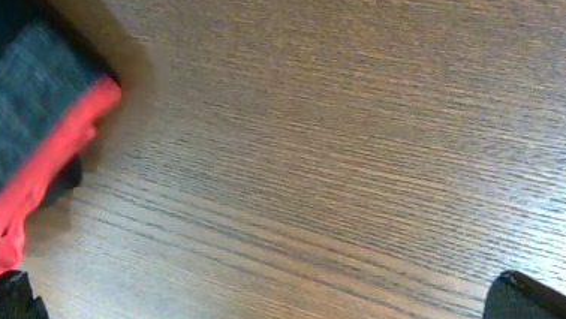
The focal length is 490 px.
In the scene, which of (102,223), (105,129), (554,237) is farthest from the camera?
(102,223)

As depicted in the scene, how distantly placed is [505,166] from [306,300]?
0.113 m

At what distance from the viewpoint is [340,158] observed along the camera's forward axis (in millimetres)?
198

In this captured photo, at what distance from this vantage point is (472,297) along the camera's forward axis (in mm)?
207

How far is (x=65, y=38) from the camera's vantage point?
0.211 metres

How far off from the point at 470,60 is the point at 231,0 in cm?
9.0

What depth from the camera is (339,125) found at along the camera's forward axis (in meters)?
0.192

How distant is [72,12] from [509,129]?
0.612ft

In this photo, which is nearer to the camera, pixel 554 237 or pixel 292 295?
pixel 554 237

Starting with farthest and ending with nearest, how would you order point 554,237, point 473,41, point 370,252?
1. point 370,252
2. point 554,237
3. point 473,41

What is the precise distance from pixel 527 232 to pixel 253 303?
0.134 metres

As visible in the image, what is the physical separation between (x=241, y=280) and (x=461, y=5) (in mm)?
165

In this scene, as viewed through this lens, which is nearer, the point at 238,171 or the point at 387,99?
the point at 387,99

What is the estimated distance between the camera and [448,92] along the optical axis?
17.2 cm

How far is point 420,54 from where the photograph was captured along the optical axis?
0.169 m

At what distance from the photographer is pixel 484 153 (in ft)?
0.582

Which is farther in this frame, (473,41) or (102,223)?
(102,223)

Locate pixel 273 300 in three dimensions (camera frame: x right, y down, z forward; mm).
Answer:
(-5, 70, 248)

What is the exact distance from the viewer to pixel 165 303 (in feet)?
0.919

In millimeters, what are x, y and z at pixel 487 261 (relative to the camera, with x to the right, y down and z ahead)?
(80, 39, 197)

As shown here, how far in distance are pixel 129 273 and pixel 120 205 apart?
0.152ft

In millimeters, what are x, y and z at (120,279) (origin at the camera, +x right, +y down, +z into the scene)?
(-95, 70, 285)

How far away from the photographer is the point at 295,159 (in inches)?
8.09
